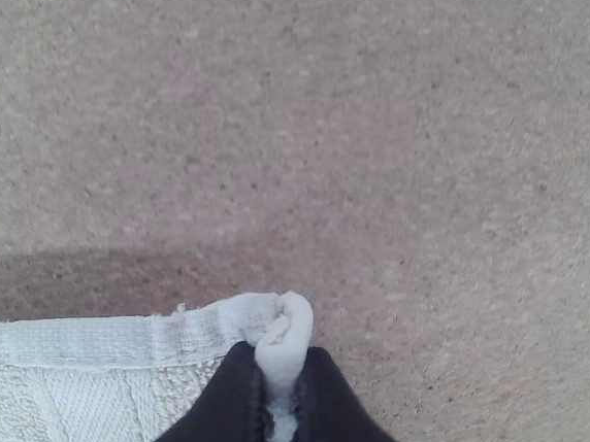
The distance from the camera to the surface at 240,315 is 102 mm.
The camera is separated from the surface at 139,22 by 105 mm.
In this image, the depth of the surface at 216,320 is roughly 102 mm.
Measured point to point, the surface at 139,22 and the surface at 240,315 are 62 mm apart.
